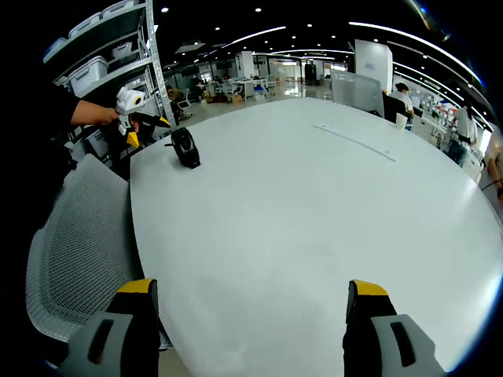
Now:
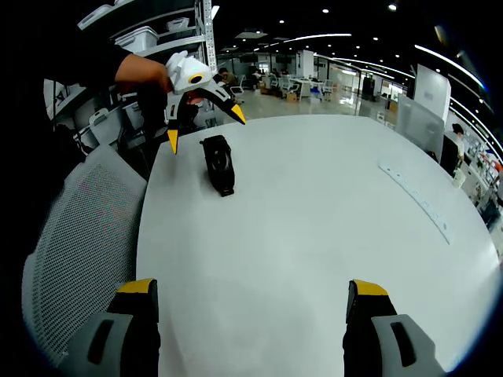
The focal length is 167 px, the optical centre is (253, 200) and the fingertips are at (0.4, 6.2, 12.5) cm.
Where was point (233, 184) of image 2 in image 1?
[199, 159]
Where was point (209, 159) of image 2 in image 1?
[177, 143]
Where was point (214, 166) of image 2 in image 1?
[183, 147]
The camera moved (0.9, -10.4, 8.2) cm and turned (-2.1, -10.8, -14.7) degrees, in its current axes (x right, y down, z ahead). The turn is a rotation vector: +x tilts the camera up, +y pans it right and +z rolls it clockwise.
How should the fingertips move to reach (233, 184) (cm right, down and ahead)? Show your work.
In image 1: (199, 159)
Lens distortion: too large to triangulate
Depth ~ 29.4 cm
Right of the camera ~ -3.7 cm
Down from the camera ~ -2.8 cm
From the fingertips = (right, down, depth) - fingertips = (-3.7, -2.8, 29.4) - (0.4, 6.2, 12.5) = (-4.1, -9.0, 16.9) cm
If I closed now, would that point be between the fingertips? no
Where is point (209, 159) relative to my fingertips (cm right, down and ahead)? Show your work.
In image 1: (177, 143)
Lens distortion: too large to triangulate
Depth ~ 29.0 cm
Right of the camera ~ -8.1 cm
Down from the camera ~ -7.4 cm
From the fingertips = (right, down, depth) - fingertips = (-8.1, -7.4, 29.0) - (0.4, 6.2, 12.5) = (-8.5, -13.6, 16.5) cm
If I closed now, would that point be between the fingertips? no
